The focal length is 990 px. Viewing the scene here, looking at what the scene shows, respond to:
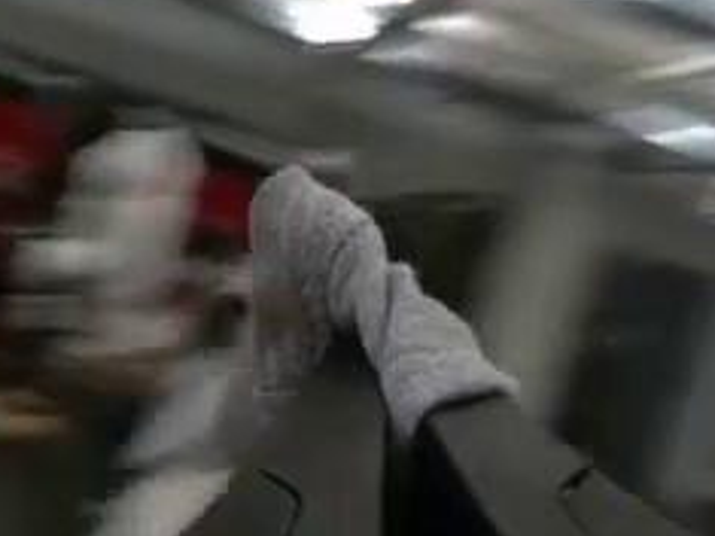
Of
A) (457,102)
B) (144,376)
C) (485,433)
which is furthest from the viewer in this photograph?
(457,102)

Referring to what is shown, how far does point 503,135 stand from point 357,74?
78.6 cm

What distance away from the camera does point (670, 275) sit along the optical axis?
506.2 cm

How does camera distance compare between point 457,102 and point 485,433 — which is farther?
point 457,102

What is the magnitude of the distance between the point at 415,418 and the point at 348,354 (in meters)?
0.015

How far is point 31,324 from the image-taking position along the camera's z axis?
2733 mm

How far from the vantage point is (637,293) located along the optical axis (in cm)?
504.4

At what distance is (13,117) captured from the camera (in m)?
3.580

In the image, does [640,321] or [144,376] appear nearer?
[144,376]

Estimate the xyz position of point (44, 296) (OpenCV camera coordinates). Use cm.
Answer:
(-86.5, 7.9, 268.6)

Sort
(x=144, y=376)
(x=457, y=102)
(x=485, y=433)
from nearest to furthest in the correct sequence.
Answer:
(x=485, y=433)
(x=144, y=376)
(x=457, y=102)

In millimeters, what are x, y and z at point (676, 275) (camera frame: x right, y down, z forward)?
(1609, 34, 5065)

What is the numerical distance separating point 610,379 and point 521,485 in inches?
203.53

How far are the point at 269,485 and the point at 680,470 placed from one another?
17.804ft

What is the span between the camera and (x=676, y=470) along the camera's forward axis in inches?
202.36

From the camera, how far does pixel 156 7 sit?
441.9cm

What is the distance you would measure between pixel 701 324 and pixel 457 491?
531.6cm

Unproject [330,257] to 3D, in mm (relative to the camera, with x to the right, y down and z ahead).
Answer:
(-3, -1, 110)

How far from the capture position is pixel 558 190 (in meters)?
4.944

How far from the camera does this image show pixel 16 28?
167.94 inches

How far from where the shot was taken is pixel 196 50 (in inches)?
176.70

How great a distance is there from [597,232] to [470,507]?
5061 mm
